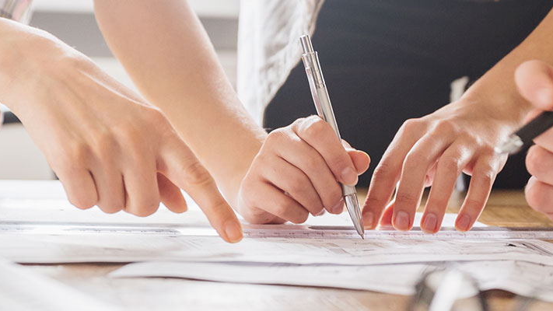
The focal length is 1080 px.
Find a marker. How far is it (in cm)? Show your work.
Position in the image: (332, 121)
Opposite edges: (303, 36), (362, 238)
Span in pixels = sqrt((362 - 303)^2 + (238 - 36)^2) = 210 px
Real span ≈ 15.2 cm
Distance = focal length * real span / span in pixels = 1080 * 15.2 / 210 = 78.2 cm
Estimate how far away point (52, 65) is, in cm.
83.1
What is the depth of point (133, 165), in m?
0.807
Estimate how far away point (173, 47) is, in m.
1.094
